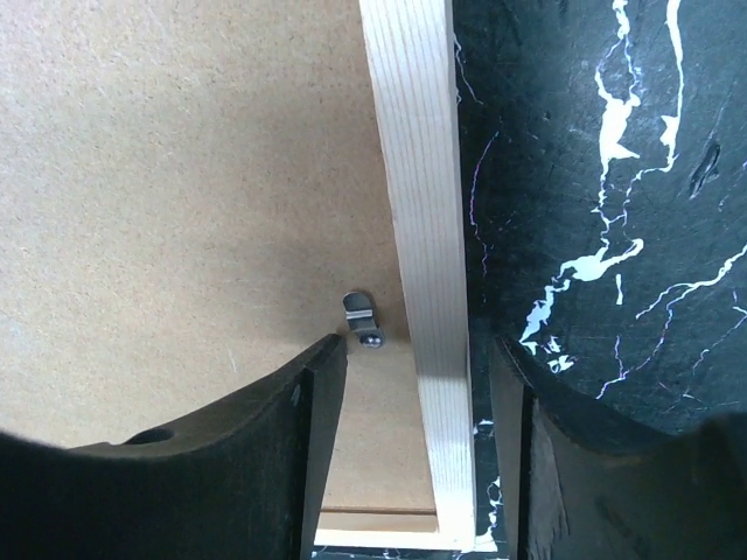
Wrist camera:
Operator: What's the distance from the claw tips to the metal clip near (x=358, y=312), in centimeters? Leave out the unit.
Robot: 2
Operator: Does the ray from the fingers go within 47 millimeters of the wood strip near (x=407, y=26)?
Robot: no
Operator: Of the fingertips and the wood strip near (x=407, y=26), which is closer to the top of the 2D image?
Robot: the wood strip near (x=407, y=26)
